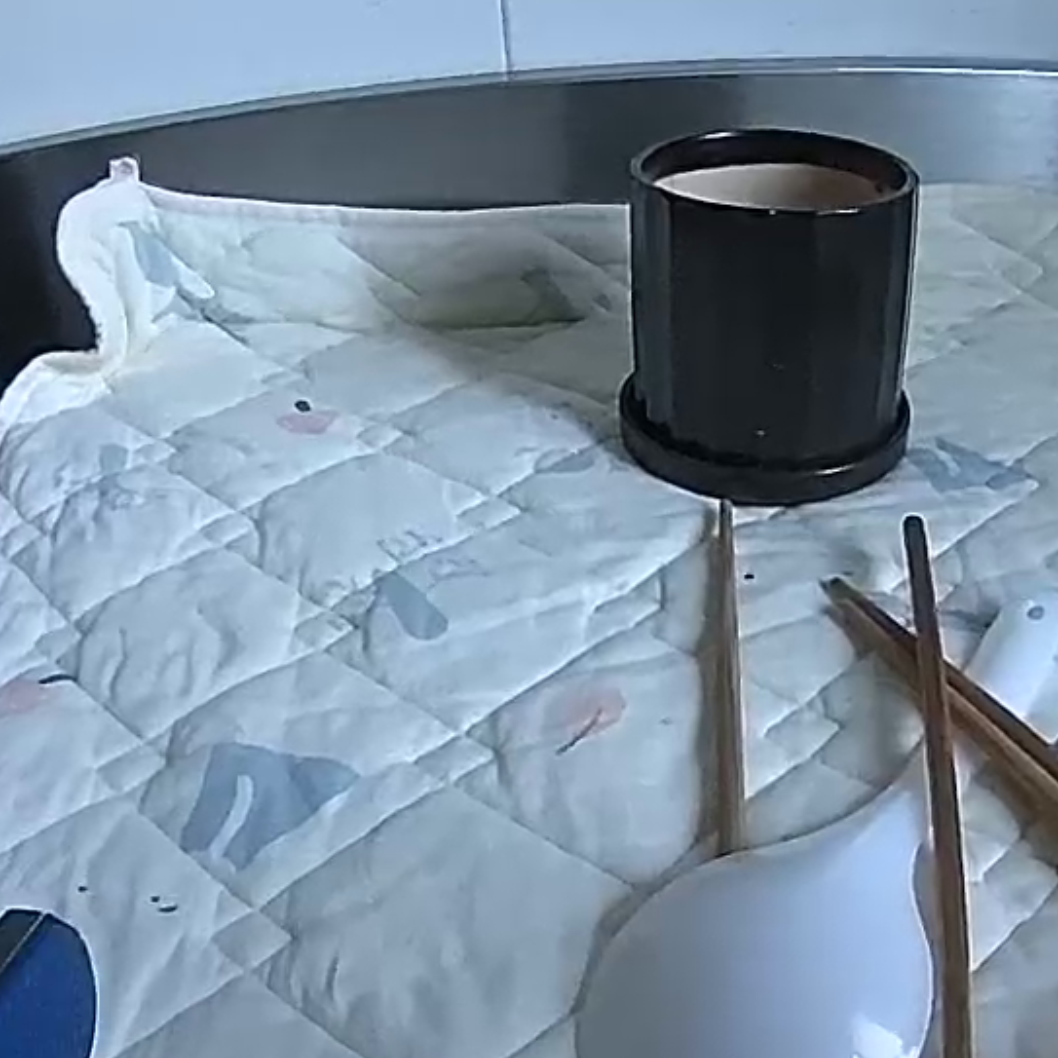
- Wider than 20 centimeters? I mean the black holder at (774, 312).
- No
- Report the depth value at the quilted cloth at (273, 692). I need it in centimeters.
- I'd say 34.6 centimeters.
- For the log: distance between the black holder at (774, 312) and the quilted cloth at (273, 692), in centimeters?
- approx 20.0 centimeters
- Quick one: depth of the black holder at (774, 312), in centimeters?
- 38.7 centimeters, roughly.
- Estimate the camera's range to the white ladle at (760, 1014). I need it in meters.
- Somewhere near 0.248 meters.
